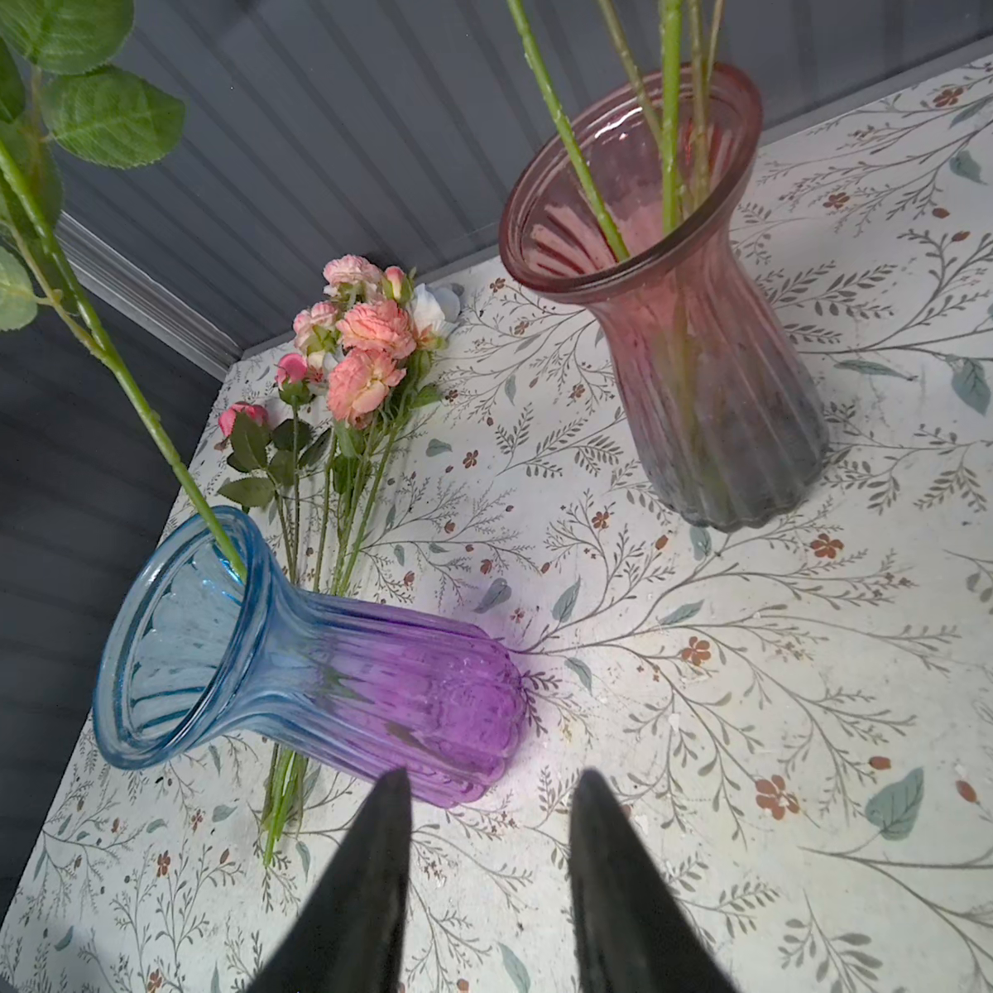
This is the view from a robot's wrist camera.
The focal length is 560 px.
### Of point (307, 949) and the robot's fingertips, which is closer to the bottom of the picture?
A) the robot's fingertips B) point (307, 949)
B

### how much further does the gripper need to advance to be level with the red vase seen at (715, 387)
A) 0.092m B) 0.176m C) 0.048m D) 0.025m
B

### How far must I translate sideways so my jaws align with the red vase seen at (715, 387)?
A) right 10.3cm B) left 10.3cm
A

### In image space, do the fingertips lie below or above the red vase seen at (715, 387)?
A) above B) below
B

